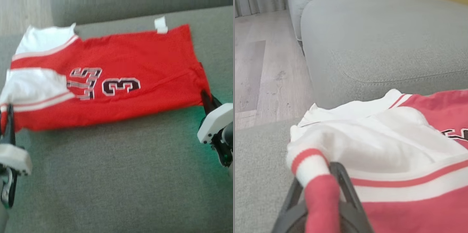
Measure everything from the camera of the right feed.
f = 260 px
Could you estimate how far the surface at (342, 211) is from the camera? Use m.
0.073 metres
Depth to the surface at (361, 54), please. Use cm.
59.0 centimetres
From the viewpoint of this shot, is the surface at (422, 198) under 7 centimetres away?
no
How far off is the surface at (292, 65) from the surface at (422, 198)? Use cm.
154.2 centimetres
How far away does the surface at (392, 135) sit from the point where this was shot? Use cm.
17.4 centimetres
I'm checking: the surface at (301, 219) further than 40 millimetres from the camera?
yes
